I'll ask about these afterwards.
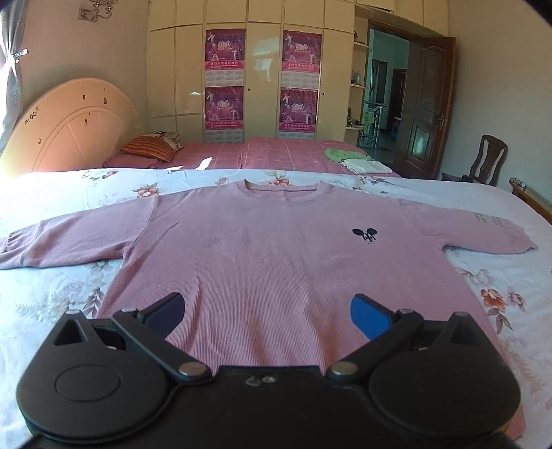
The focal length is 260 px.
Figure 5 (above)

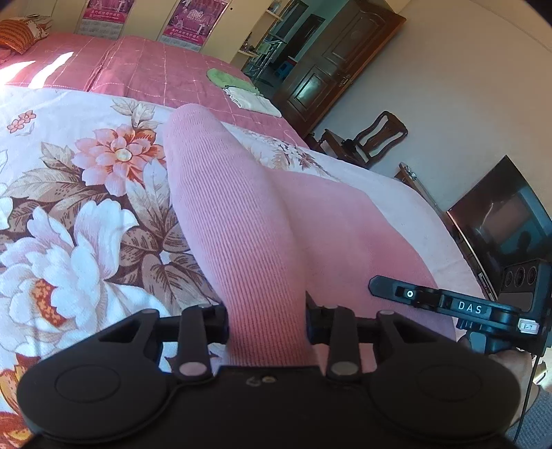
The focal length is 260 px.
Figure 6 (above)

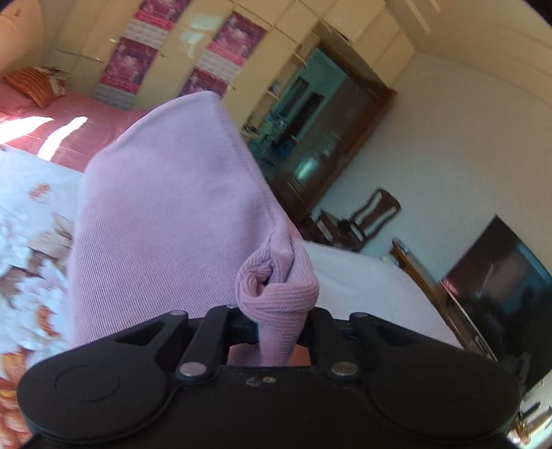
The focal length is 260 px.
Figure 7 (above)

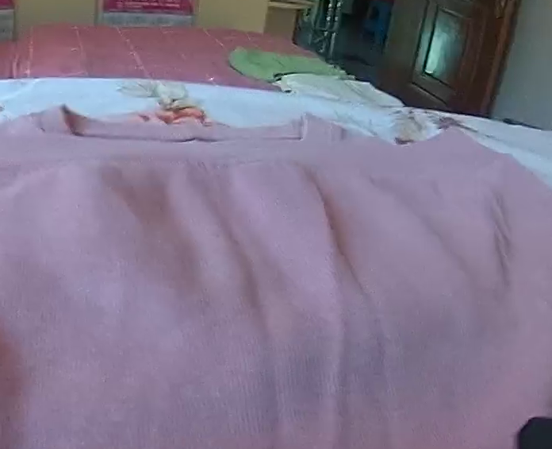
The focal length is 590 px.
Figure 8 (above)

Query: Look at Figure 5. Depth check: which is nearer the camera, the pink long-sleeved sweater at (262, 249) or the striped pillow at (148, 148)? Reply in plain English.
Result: Comparing the pink long-sleeved sweater at (262, 249) and the striped pillow at (148, 148), the smaller distance from the camera belongs to the pink long-sleeved sweater.
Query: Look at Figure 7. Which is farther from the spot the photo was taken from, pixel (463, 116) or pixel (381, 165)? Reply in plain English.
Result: Looking at pixel (463, 116) and pixel (381, 165), the one further back is pixel (381, 165).
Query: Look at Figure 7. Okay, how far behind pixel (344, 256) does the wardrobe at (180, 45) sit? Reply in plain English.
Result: The depth of the wardrobe at (180, 45) minus the depth of pixel (344, 256) comes out to 97.4 cm.
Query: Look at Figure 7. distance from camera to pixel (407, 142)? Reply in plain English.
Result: From where the picture was taken, pixel (407, 142) is about 220.3 cm away.
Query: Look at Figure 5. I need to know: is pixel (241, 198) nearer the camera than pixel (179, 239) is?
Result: No.
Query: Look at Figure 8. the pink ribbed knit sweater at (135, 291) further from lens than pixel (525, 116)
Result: No.
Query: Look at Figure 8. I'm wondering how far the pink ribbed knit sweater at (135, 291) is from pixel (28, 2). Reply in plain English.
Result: The actual distance between pixel (28, 2) and the pink ribbed knit sweater at (135, 291) is close to 227.3 cm.
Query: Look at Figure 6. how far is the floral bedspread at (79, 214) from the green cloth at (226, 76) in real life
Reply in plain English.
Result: The real-world distance between the green cloth at (226, 76) and the floral bedspread at (79, 214) is approximately 136.9 cm.
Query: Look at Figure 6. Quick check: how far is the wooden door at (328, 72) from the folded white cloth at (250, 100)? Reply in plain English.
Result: The distance from the wooden door at (328, 72) to the folded white cloth at (250, 100) is 198.8 cm.
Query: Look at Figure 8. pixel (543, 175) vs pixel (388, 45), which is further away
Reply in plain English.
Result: Of pixel (543, 175) and pixel (388, 45), the one farther from the camera is pixel (388, 45).
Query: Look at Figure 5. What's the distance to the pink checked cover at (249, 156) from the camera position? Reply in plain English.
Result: The range from the camera to the pink checked cover at (249, 156) is 157.3 cm.
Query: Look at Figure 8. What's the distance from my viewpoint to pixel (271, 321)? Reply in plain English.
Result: The distance between the lens and pixel (271, 321) is 20.5 cm.
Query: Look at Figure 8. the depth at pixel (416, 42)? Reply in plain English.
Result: The estimated depth of pixel (416, 42) from the camera is 333.3 cm.
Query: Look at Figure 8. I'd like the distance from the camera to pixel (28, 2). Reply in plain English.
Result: Pixel (28, 2) lies at roughly 208.6 cm from the camera.
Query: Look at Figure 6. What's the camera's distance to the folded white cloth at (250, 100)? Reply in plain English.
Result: The folded white cloth at (250, 100) is at a depth of 112.9 cm.
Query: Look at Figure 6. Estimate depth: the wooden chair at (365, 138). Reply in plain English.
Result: The camera sees the wooden chair at (365, 138) at a depth of 231.5 cm.
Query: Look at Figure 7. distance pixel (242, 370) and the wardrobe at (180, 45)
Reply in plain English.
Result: The segment joining pixel (242, 370) and the wardrobe at (180, 45) has a length of 232.9 cm.
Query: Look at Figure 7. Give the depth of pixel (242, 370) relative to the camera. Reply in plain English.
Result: The distance between the lens and pixel (242, 370) is 6.1 cm.
